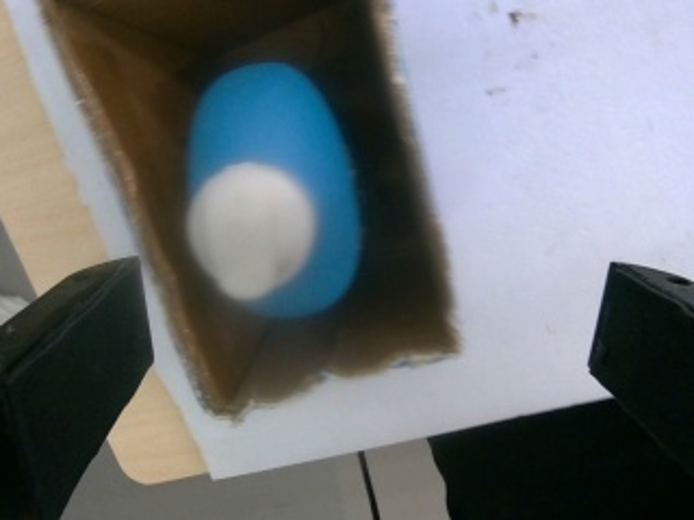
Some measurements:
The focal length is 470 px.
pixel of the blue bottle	(283, 189)
